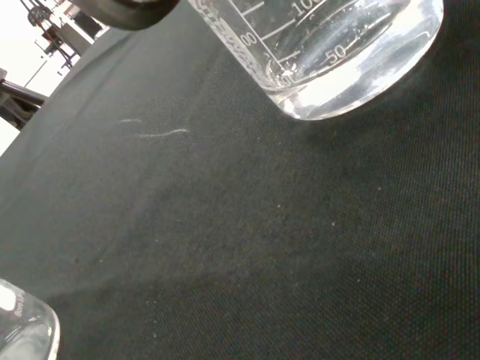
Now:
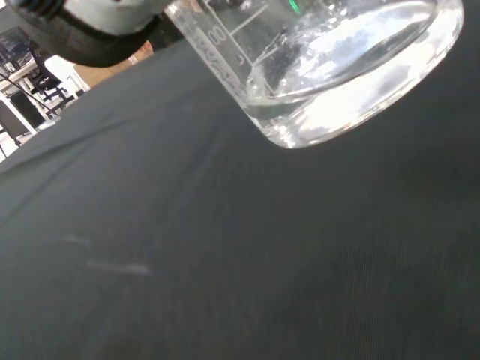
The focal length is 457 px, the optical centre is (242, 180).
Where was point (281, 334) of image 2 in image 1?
[300, 155]
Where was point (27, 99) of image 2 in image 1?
[88, 17]
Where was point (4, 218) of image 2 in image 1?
[72, 117]
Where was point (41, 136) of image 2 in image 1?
[97, 41]
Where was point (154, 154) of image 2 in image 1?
[193, 29]
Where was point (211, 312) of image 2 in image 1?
[240, 151]
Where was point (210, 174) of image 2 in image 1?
hidden
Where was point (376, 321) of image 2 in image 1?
[389, 124]
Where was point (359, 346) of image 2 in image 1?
[370, 149]
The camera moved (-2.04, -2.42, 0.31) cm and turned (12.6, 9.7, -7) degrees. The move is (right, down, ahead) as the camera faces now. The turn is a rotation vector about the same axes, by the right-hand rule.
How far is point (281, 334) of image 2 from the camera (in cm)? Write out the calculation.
Same point in image 1: (300, 155)
Lens distortion: small
Corrected for the turn = (300, 155) rotated by (-12.6, -9.7, 7) degrees = (219, 259)
Shift in y = 259 - 334 = -75 px
Pixels from centre = 259 - 180 = 79 px
Depth = (focal length * move down - pixels from centre * move ahead) / shift = (457 * (-2.42) - 79 * 0.31) / (-75) = (-1105.94 - 24.49) / (-75) = -1130.43 / (-75) = 15.1 cm
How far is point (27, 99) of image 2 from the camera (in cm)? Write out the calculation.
Same point in image 1: (88, 17)
Lens distortion: small
Corrected for the turn = (88, 17) rotated by (-12.6, -9.7, 7) degrees = (24, 94)
Shift in y = 94 - 99 = -5 px, too small to triangulate
Estimated depth: about 352.2 cm
